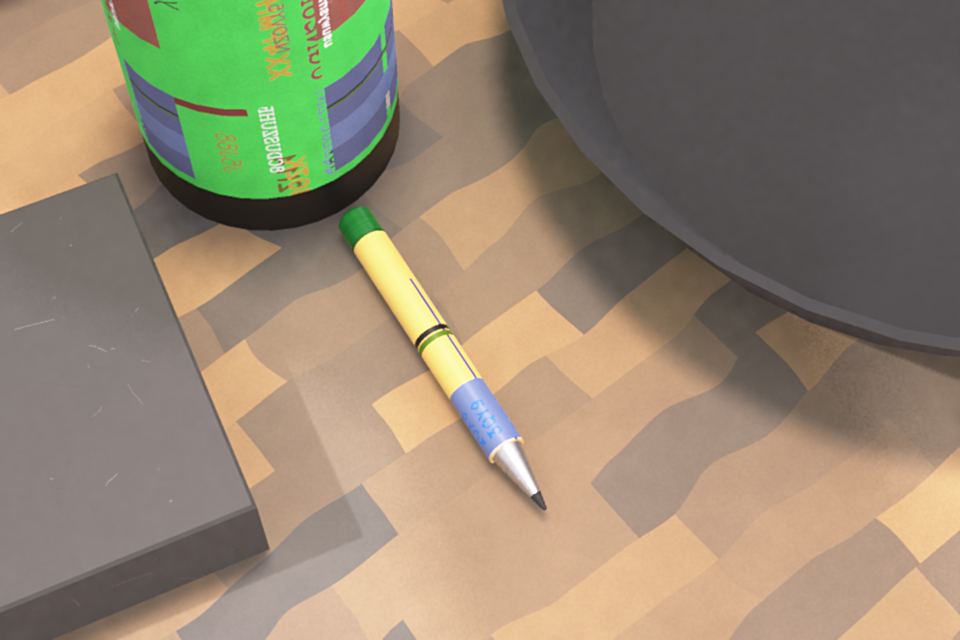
Give the 3D distance separating the pen at 439,348 and the spot at pixel 153,483.

7.6 cm

Give the 3D distance separating the spot at pixel 357,277 and the spot at pixel 53,200.

7.5 cm

Give the 3D distance separating the spot at pixel 210,463 and the spot at pixel 887,171.

18.6 cm

Give the 3D distance separating the spot at pixel 769,195 and the spot at pixel 824,174.

1.6 cm

Distance of the pen at 439,348 from the lens?

39.6 cm

How far is the spot at pixel 53,200 from me, looking through this camera?

39.6 cm

What depth would a depth sensor at the camera report for the spot at pixel 887,171?

42.6 cm

